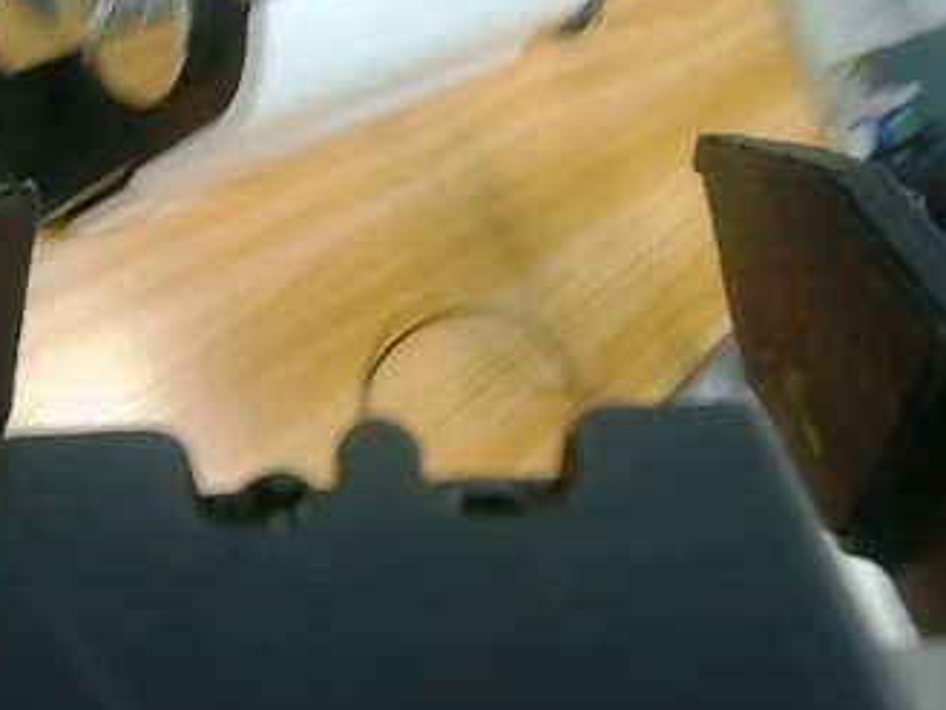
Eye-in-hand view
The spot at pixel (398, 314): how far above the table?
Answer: 0.000 m.
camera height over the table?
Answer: 0.375 m.
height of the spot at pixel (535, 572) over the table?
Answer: 0.343 m.
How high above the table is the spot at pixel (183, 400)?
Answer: 0.000 m.
